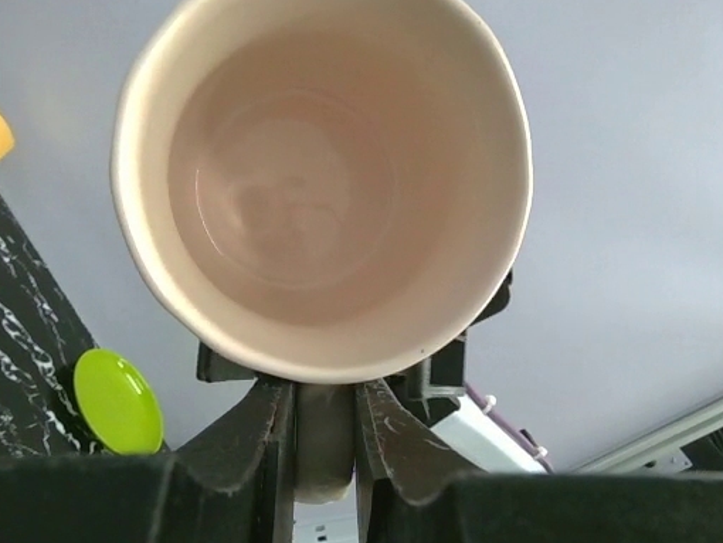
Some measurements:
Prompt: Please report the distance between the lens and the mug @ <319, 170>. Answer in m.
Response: approx. 0.149 m

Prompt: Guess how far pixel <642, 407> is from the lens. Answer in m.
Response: approx. 0.785 m

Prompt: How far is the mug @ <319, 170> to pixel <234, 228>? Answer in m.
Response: approx. 0.027 m

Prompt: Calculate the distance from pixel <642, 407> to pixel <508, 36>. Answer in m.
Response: approx. 0.539 m

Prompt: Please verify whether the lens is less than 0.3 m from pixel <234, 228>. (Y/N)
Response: Y

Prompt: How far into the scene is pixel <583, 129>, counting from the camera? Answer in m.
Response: approx. 0.738 m

